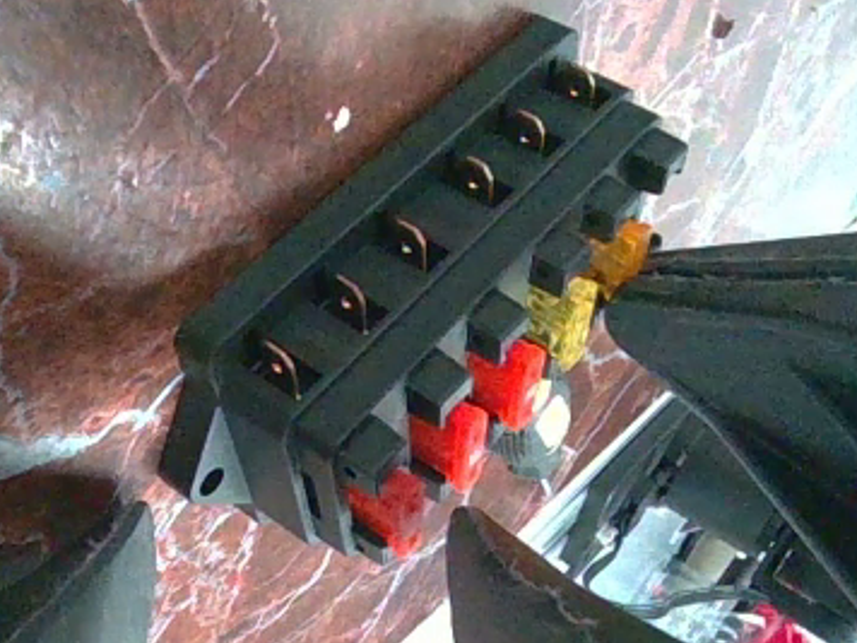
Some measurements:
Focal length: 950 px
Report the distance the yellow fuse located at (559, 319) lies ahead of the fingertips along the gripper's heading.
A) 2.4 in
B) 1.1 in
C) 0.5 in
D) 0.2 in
B
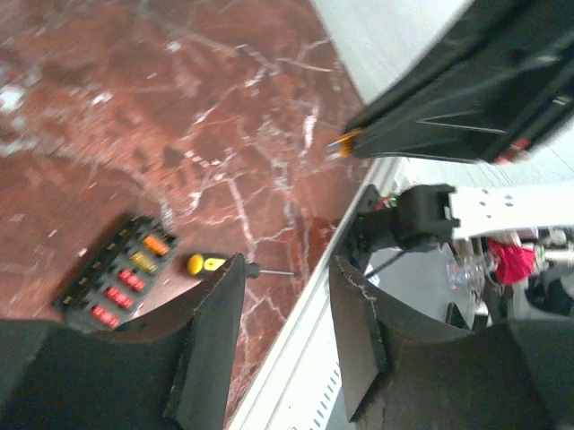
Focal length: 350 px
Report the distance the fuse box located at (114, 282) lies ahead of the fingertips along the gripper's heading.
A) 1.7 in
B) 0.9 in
A
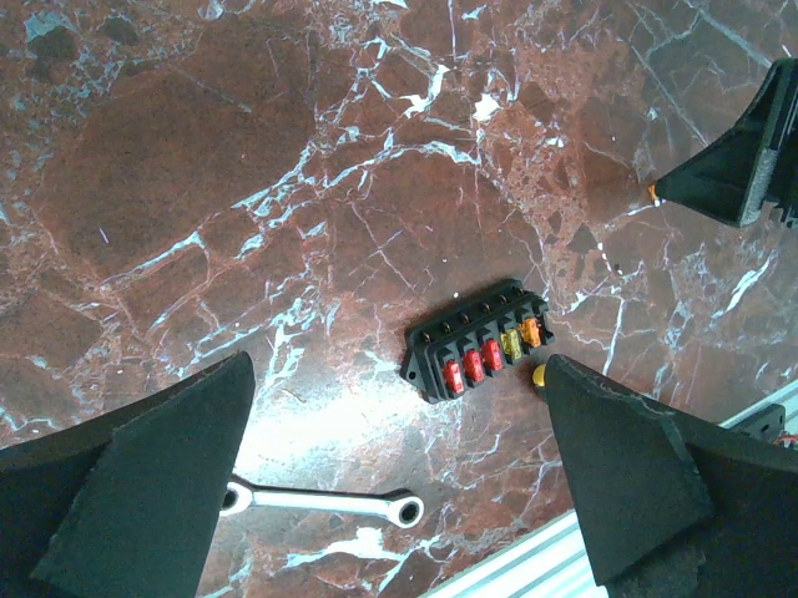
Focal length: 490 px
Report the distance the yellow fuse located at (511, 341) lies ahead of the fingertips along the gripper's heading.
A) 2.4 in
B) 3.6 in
B
